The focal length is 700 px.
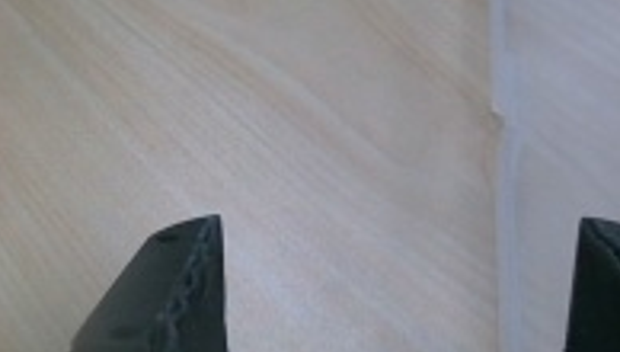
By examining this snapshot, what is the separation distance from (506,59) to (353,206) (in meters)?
0.062

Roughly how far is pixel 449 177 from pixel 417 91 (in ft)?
0.094

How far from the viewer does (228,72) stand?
190 mm

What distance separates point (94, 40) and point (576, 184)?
0.447 ft

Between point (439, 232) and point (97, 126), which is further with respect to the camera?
point (97, 126)

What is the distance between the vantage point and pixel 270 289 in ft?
0.488

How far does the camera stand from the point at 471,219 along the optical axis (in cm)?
15.6

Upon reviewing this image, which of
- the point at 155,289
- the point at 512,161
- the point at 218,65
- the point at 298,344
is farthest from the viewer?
the point at 218,65

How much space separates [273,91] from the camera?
185 mm

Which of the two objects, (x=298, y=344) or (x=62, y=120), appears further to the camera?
(x=62, y=120)

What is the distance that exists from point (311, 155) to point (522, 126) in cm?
5.3

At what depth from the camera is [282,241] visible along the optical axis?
0.156 m

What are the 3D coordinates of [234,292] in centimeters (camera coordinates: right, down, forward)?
(-1.6, 2.5, 14.9)

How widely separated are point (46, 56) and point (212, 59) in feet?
0.157

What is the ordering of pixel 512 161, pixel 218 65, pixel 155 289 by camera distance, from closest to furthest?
pixel 155 289 → pixel 512 161 → pixel 218 65

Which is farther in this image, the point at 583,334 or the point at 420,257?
the point at 420,257

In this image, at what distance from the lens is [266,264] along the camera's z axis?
0.153 metres

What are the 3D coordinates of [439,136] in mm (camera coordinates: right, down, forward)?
(32, -10, 171)

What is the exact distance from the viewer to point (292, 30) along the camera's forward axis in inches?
7.81

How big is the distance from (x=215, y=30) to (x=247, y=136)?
0.135 feet

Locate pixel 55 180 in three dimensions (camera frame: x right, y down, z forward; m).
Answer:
(-0.062, 0.001, 0.172)

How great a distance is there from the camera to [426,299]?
0.473 ft

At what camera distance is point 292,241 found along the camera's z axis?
0.156 meters
